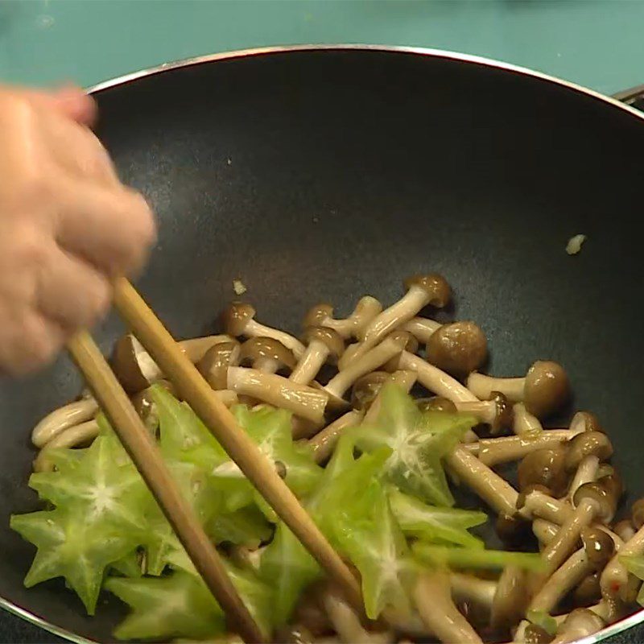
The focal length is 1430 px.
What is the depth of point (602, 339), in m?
0.624
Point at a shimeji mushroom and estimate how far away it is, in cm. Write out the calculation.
Position in the image: (144, 364)
Edge pixels: (112, 369), (231, 338)
Apparent span = √((231 - 112)² + (369 - 338)²) = 123 px
Physical span ≈ 5.4 cm
Depth = focal length × physical span / apparent span = 1430 × 5.4 / 123 = 62.8 cm
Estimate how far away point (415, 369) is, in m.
0.639
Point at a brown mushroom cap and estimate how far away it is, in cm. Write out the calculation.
Position in the image: (457, 348)
Edge pixels: (427, 352), (486, 344)
Apparent span = √((486 - 427)² + (352 - 344)²) = 60 px
Physical span ≈ 2.7 cm
Depth = focal length × physical span / apparent span = 1430 × 2.7 / 60 = 64.4 cm
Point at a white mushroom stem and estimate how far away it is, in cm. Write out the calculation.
Position in the image: (518, 445)
Edge pixels: (472, 452), (575, 434)
Apparent span = √((575 - 472)² + (452 - 434)²) = 105 px
Physical span ≈ 4.4 cm
Depth = focal length × physical span / apparent span = 1430 × 4.4 / 105 = 59.9 cm
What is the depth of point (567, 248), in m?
0.642
